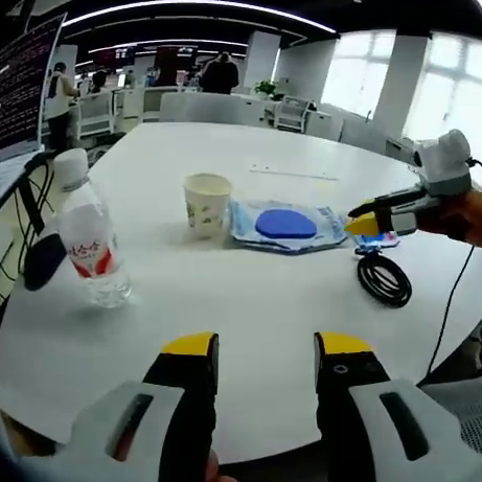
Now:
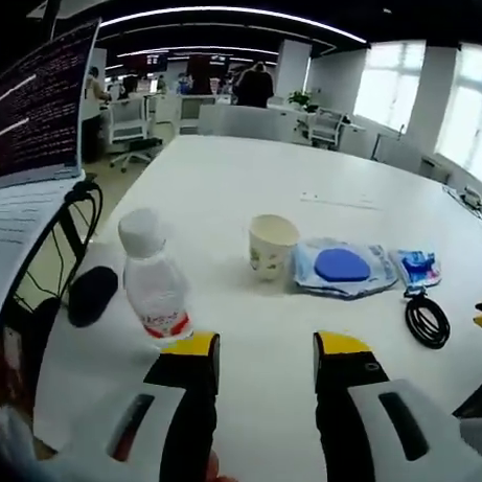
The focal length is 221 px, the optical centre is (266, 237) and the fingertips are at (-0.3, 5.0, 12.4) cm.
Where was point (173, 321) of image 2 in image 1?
[95, 255]
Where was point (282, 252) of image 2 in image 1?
[215, 204]
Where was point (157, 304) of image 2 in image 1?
[78, 231]
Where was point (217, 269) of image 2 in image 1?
[159, 230]
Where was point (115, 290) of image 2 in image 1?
[64, 255]
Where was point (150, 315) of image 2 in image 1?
[73, 245]
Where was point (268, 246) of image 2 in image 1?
[200, 197]
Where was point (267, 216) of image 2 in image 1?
[203, 175]
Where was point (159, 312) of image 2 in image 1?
[80, 240]
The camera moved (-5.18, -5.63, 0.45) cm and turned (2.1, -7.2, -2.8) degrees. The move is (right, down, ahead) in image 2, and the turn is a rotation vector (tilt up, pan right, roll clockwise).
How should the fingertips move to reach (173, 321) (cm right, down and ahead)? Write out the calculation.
Match in image 1: (95, 255)
Lens distortion: too large to triangulate
Depth by eye ≈ 16.1 cm
Right of the camera ≈ -7.7 cm
Down from the camera ≈ 6.9 cm
Offset = (right, down, depth) - fingertips = (-7.7, 6.9, 16.1) - (-0.3, 5.0, 12.4) = (-7.4, 1.9, 3.7) cm
Would closing now pinch that exact spot? no
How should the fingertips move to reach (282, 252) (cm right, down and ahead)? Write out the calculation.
Match in image 1: (215, 204)
Lens distortion: small
Corrected for the turn = (215, 204) rotated by (-2.1, 7.2, 2.8) degrees = (245, 211)
Shift in y = 211 - 252 = -41 px
Pixels from centre = 211 - 237 = -26 px
Depth = (focal length · move down - pixels from centre · move ahead) / shift = (221 · (-5.63) - (-26) · 0.45) / (-41) = (-1244.23 - (-11.7)) / (-41) = -1232.53 / (-41) = 30.1 cm
Right of the camera = (x - centre x) · depth / focal length = (282 - 266) · 30.1 / 221 = 2.2 cm
Down from the camera = (y - centre y) · depth / focal length = (252 - 237) · 30.1 / 221 = 2.0 cm
Offset = (right, down, depth) - fingertips = (2.2, 2.0, 30.1) - (-0.3, 5.0, 12.4) = (2.5, -3.0, 17.7) cm
Would closing now pinch that exact spot? no
